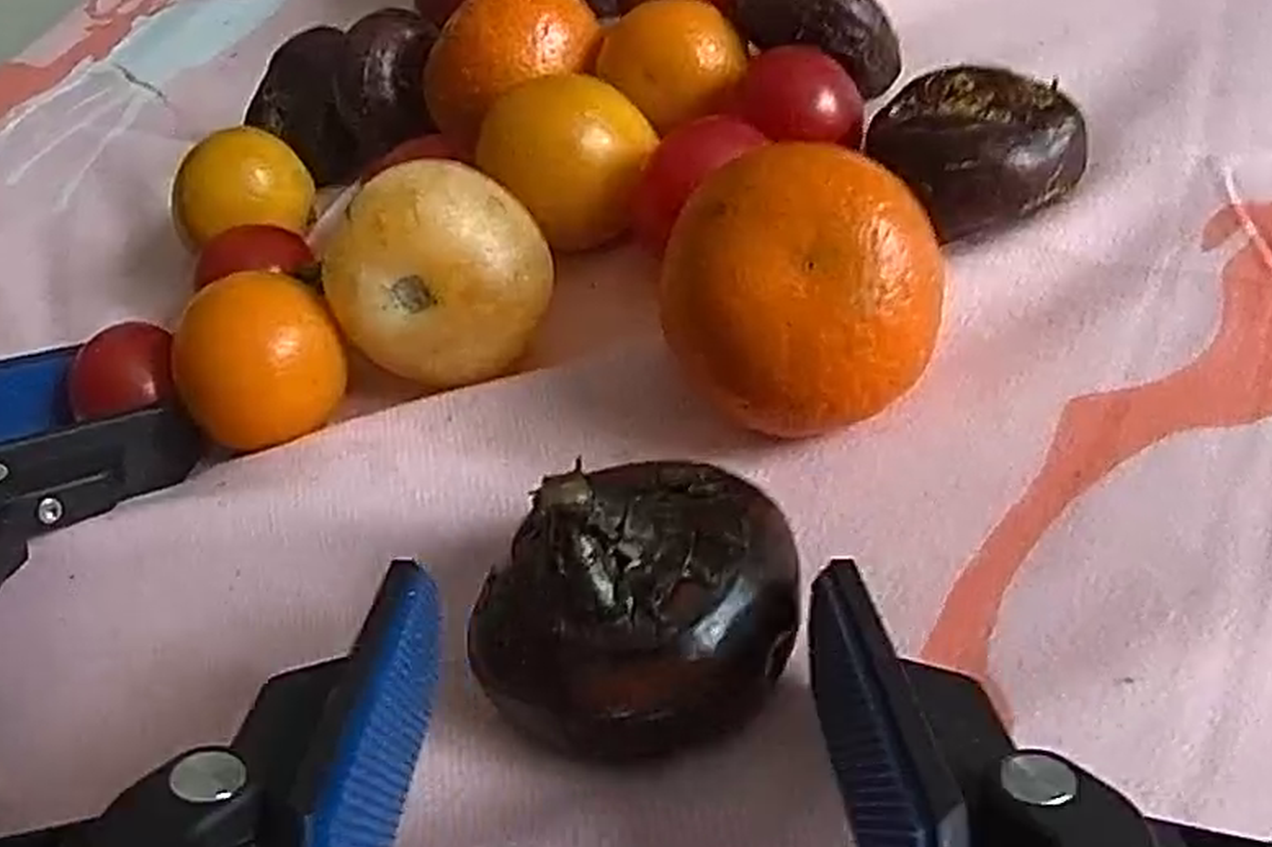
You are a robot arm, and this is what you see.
In a Cartesian frame with y pointing up over the image, would subtracting the y of the red tomato at (798, 92) from the y of the orange at (798, 285) give a positive or negative number?

Negative

If this photo were flipped upside down, would the orange at (798, 285) appear above the red tomato at (798, 92)?

Yes

